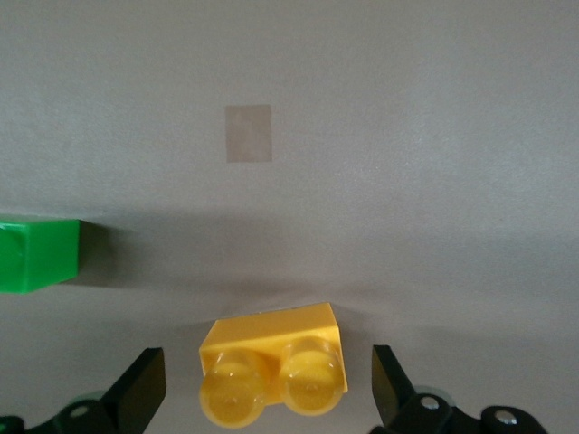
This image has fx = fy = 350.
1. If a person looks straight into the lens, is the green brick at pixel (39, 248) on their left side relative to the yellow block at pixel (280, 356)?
no
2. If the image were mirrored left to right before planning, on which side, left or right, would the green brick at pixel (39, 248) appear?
right
